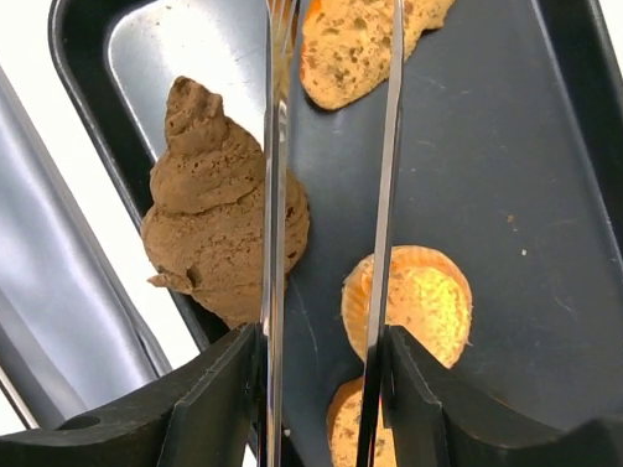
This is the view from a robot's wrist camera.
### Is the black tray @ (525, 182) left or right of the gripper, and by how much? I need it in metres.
Right: 0.105 metres.

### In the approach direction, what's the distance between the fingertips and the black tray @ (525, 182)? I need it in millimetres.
125 millimetres.

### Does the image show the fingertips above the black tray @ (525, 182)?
No.

